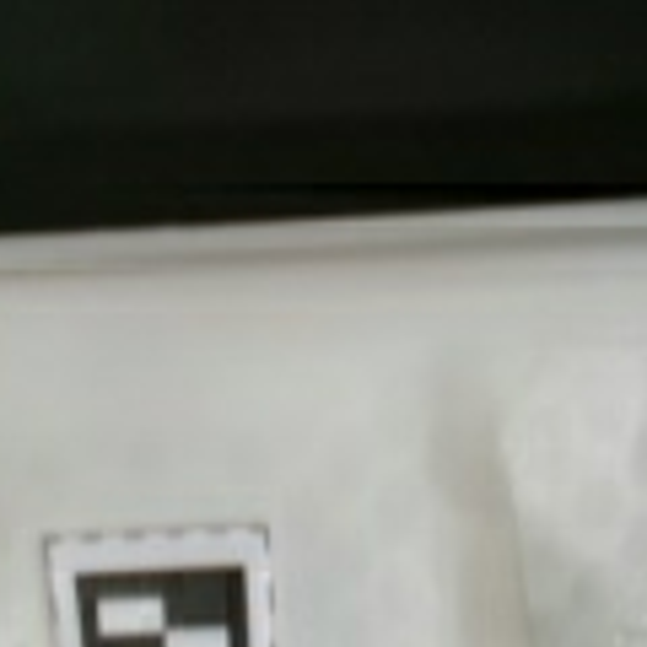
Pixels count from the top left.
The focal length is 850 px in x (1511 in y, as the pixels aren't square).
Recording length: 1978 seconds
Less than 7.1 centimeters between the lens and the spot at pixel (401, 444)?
No.
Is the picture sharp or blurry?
Blurry and low in detail
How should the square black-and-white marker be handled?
Keep it flat, clean and uncovered
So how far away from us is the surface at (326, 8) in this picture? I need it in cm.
9.6
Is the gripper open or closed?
Can't tell, no gripper is visible
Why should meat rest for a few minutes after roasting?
Resting helps the meat keep its juices when it is cut.
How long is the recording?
1978 seconds
